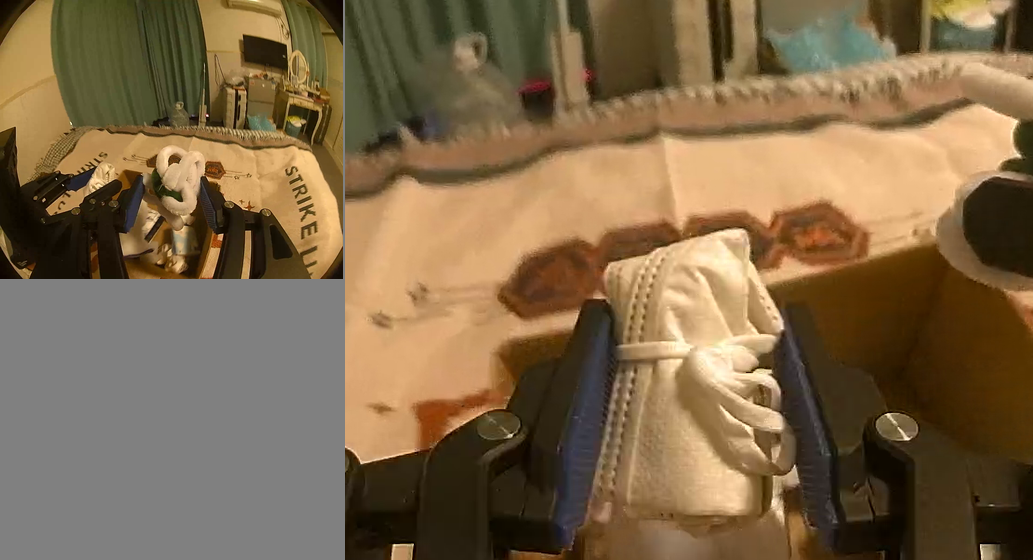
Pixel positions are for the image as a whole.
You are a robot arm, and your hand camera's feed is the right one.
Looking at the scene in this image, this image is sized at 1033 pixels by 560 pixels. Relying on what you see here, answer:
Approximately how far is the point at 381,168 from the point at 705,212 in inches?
12.38

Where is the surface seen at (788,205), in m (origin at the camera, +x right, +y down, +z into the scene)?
(0.076, -0.055, 0.430)

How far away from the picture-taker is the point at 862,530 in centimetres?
7.2

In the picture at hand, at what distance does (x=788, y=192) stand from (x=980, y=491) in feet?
1.265

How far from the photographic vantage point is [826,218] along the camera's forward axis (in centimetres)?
42.1

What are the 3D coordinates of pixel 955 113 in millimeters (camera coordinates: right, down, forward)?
(261, -153, 498)

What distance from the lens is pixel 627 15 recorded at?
1.899 metres

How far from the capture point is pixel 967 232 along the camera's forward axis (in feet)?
0.389

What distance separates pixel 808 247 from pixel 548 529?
1.159 feet

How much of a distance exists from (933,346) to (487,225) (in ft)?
1.100

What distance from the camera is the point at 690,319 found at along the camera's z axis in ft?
0.338

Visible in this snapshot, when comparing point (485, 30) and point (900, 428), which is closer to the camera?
point (900, 428)

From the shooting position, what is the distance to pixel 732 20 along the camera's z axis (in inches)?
62.63

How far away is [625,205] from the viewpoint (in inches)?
17.19

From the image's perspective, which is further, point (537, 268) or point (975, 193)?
point (537, 268)

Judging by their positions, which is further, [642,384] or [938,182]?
[938,182]

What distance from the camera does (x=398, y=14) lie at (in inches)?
68.48

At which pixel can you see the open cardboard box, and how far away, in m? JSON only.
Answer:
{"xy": [978, 338], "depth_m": 0.252}
